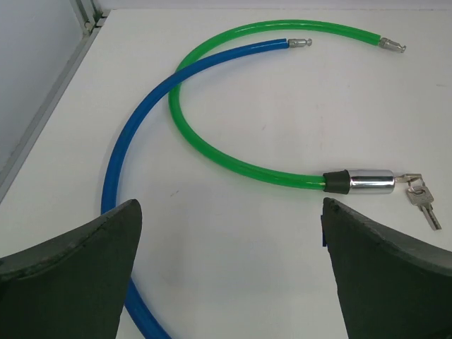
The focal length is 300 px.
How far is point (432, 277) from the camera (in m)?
0.066
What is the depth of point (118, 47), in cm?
41.4
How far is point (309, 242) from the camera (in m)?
0.242
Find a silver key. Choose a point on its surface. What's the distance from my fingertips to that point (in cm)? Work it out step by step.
Where the fingertips would meet: at (231, 206), depth ≈ 14.9 cm
Silver key: at (419, 193), depth ≈ 26.4 cm
Ahead = object depth - fingertip depth = 26.4 - 14.9 = 11.5 cm
Right of the fingertips ≈ 16.3 cm
Down from the fingertips ≈ 0.3 cm
Total distance = sqrt(ahead^2 + right^2 + down^2) = sqrt(11.5^2 + 16.3^2 + 0.3^2) = 20.0 cm
